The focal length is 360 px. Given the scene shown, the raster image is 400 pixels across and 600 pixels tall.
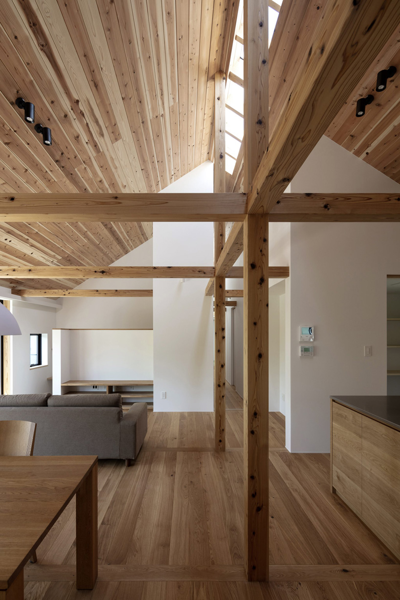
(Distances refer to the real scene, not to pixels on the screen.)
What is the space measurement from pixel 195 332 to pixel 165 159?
296 centimetres

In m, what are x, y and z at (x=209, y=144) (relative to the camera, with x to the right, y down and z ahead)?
(0.15, -2.66, 6.16)

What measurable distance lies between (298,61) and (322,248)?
1.91 m

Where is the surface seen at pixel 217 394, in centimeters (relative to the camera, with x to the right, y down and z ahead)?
(22, 118, 448)

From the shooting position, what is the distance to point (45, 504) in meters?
1.59

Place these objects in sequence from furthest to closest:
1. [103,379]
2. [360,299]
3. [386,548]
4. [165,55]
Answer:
[103,379], [360,299], [165,55], [386,548]

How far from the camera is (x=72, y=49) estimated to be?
9.27 feet

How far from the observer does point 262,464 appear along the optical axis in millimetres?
2115

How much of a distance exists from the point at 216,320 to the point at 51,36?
3157mm

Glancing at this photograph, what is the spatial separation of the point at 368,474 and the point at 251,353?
4.46 ft

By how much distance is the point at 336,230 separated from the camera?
167 inches

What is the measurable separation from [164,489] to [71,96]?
3.64 meters

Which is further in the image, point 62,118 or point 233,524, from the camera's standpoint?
point 62,118

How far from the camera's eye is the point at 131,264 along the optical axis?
872 cm

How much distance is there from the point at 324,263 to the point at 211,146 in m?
3.25

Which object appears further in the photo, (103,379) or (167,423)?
(103,379)

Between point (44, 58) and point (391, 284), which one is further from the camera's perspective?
point (391, 284)

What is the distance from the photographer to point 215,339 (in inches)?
180

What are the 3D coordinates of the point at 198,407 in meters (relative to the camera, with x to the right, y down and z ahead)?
(-0.03, 1.92, 6.46)

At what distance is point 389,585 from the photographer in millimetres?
2080

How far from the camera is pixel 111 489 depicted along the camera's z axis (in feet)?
10.9

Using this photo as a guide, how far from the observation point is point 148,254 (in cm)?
886

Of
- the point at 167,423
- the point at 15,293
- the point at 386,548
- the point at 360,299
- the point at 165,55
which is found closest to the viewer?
the point at 386,548
